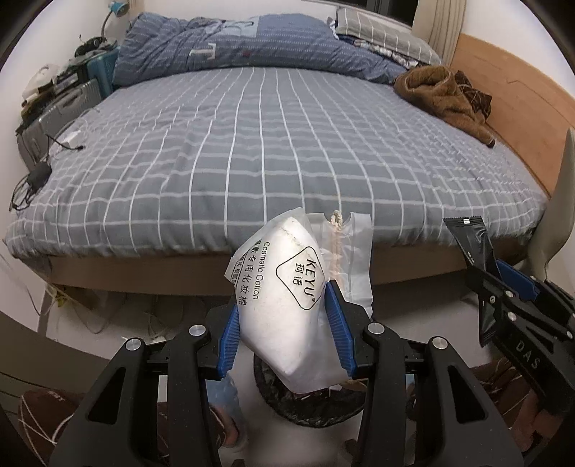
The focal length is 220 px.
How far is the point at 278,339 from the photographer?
0.091 metres

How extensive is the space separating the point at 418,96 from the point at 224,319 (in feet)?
3.142

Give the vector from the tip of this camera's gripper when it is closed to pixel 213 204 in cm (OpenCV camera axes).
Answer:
(-8.9, -7.4, 13.3)

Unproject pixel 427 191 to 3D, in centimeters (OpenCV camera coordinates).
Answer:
(23.5, -7.5, 30.7)

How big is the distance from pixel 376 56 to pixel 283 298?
1.251m

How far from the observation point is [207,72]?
2.470ft

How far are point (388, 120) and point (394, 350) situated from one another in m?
0.583

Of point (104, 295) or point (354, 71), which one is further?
point (354, 71)

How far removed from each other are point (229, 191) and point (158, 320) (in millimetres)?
610

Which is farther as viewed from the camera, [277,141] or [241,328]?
[277,141]

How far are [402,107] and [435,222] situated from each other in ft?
1.831

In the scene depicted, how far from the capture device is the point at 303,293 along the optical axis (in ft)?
0.320

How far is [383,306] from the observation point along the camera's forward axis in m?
0.709

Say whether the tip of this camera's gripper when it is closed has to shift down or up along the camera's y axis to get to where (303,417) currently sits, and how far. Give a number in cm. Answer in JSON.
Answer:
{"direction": "down", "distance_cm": 30.2}

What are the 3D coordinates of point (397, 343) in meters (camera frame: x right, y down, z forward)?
(0.040, 0.038, 0.064)

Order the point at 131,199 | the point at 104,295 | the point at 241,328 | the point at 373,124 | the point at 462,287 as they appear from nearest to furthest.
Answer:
the point at 241,328 < the point at 131,199 < the point at 373,124 < the point at 104,295 < the point at 462,287

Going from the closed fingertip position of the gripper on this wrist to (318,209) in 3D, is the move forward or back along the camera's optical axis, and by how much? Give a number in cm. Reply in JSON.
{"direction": "forward", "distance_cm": 14.5}

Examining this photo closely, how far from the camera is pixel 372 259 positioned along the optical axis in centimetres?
38.0

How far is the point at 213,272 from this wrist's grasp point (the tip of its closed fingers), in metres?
0.264

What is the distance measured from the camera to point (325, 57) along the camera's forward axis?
0.757 m

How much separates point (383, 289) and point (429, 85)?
861mm

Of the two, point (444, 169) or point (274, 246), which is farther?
point (444, 169)

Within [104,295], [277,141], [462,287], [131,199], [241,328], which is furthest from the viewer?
[462,287]

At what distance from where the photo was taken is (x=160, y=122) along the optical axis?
15.19 inches

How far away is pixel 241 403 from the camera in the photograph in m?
0.502

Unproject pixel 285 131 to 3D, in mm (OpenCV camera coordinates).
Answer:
(0, -192, 374)

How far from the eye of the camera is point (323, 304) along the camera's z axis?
4.10 inches
